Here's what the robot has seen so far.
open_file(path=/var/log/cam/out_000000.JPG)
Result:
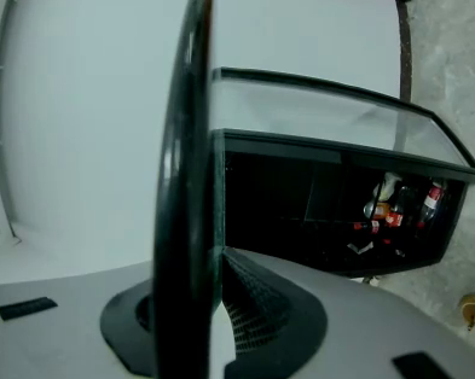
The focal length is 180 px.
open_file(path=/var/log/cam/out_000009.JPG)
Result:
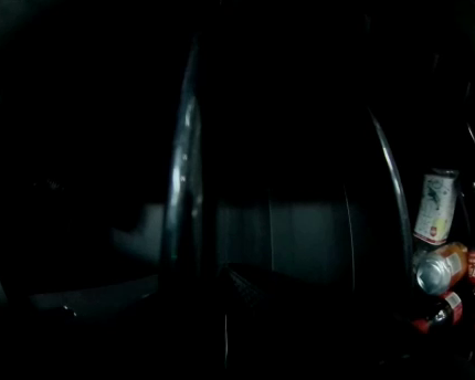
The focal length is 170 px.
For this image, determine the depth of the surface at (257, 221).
Looks like 10.5 inches.

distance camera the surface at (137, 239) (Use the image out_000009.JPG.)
Maybe 9.7 inches.

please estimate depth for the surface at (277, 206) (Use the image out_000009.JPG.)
10.7 inches or so.

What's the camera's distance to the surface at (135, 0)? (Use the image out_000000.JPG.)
19.5 inches from the camera.

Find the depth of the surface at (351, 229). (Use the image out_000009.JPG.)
Approximately 10.3 inches.

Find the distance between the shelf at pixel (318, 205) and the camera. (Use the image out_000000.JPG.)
It's about 30.0 inches away.

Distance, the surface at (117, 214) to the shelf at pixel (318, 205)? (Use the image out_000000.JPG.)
Around 39.2 inches.

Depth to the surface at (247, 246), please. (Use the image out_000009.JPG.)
That's 10.0 inches.

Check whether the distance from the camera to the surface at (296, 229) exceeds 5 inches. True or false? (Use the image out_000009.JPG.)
True

